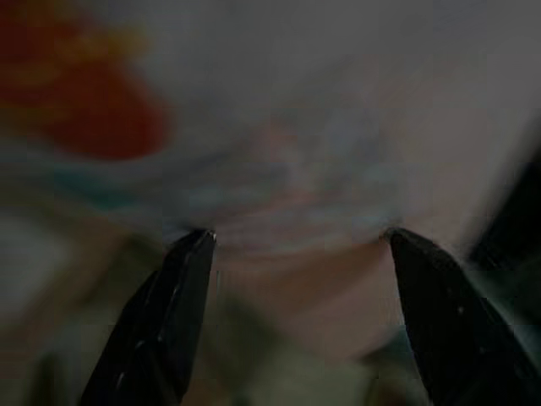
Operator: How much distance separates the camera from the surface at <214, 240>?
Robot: 0.100 metres
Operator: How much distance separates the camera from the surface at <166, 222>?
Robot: 0.101 metres
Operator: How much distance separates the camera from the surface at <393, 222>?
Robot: 0.107 metres
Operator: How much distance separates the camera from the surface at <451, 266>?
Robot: 0.086 metres
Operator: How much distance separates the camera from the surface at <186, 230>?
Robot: 0.100 metres
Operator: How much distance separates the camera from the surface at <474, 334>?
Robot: 0.069 metres
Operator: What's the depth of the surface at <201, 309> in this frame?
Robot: 0.099 metres
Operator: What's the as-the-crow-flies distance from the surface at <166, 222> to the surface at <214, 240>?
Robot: 0.015 metres
